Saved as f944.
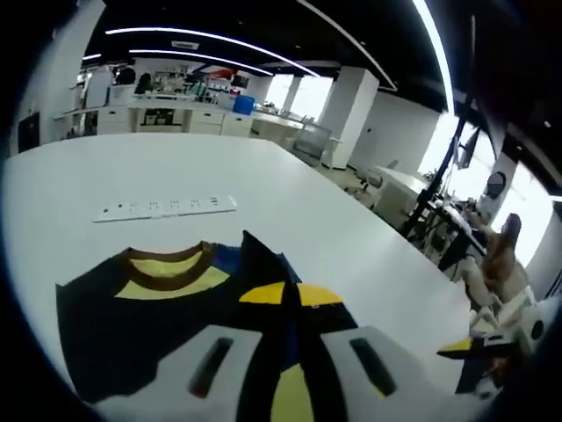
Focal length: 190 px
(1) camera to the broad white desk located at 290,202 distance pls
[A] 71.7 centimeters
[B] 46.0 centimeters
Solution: B
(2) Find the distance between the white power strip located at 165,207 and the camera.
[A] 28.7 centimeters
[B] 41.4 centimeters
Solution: A
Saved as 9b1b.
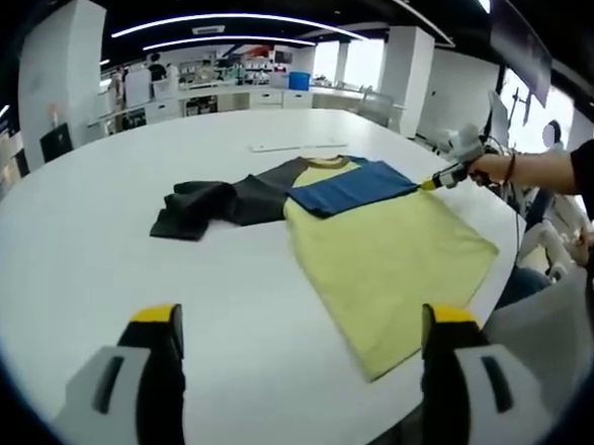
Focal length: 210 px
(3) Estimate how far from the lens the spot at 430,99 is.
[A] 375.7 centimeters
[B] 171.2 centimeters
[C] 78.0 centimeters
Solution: A
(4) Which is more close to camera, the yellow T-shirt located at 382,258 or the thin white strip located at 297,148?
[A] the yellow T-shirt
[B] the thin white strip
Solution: A
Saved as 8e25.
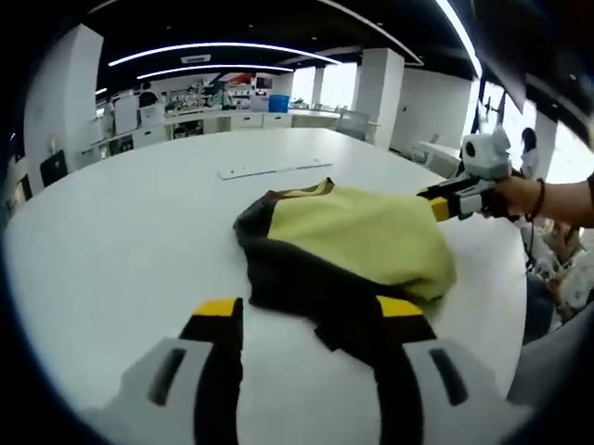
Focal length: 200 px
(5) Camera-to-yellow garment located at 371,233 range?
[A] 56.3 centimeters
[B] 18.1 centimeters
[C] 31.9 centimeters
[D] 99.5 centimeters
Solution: B
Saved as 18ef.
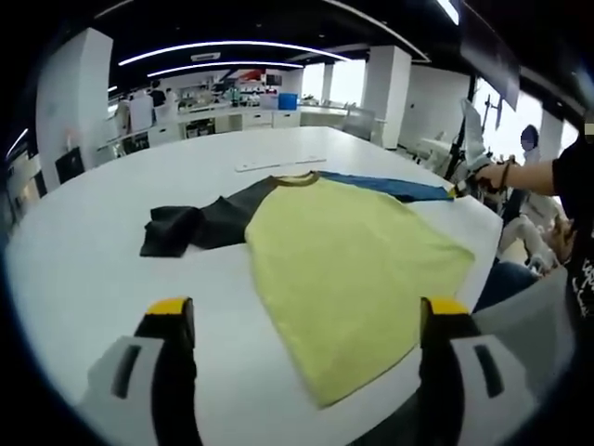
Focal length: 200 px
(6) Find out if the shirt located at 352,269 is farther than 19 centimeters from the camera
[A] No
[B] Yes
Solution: B
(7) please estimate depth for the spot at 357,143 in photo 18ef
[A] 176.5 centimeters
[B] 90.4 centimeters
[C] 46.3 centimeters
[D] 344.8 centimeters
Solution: B
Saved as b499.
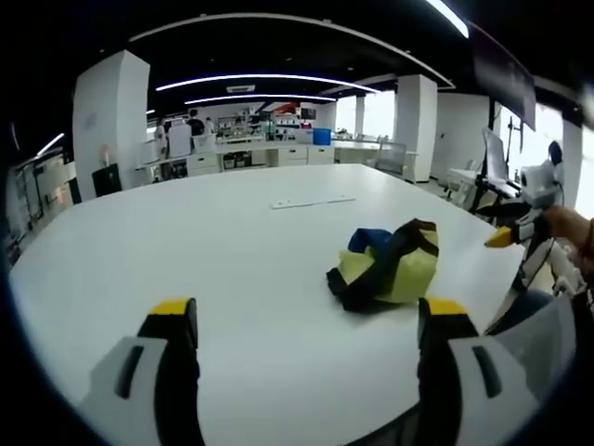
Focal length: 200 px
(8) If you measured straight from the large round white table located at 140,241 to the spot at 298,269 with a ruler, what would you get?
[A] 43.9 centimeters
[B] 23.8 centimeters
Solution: A
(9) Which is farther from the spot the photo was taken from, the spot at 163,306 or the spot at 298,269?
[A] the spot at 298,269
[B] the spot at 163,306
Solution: A
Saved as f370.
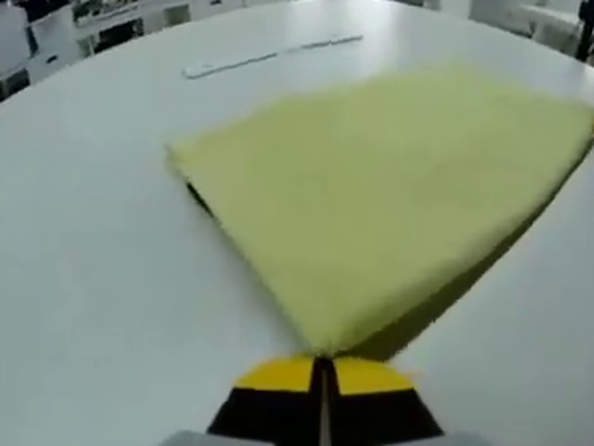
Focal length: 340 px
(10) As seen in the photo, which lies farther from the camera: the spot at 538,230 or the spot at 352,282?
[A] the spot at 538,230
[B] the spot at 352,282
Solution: A
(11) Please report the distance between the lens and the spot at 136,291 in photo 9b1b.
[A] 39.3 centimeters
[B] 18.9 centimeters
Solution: B
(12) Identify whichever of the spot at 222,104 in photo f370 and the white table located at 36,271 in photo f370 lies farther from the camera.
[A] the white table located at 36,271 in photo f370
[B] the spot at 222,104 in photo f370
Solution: B
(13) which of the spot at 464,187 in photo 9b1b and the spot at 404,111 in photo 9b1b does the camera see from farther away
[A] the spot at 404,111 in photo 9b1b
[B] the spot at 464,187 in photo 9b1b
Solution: A
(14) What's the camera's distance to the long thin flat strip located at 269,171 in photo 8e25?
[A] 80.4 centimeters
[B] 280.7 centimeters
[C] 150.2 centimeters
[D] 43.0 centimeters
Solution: D
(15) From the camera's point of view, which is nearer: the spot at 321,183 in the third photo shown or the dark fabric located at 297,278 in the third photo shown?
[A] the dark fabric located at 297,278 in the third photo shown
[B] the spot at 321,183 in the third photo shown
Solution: A
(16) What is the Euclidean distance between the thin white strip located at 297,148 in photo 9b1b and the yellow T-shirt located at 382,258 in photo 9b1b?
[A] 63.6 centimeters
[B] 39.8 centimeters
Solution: B
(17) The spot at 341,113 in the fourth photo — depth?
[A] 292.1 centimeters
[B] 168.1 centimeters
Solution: A
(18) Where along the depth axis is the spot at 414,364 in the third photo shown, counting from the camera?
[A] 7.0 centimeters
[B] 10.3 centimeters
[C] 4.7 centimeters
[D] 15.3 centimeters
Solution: C
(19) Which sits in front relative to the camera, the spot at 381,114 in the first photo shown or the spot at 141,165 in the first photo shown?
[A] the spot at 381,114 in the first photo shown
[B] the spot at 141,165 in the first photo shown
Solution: B
